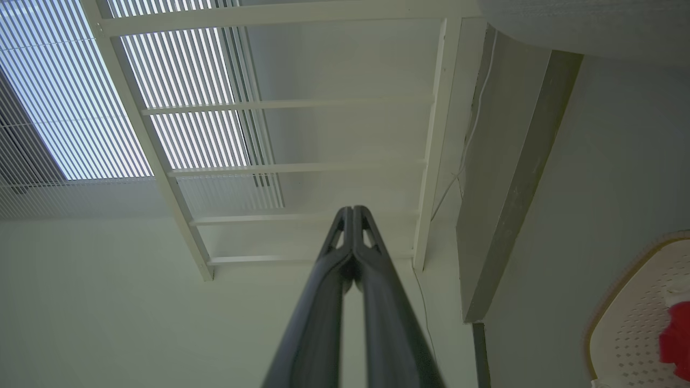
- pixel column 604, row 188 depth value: 47.7 cm
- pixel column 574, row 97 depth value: 52.9 cm
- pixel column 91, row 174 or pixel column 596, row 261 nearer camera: Pixel column 596, row 261
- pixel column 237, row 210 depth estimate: 107.4 cm
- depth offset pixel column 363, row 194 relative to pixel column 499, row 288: 22.6 cm
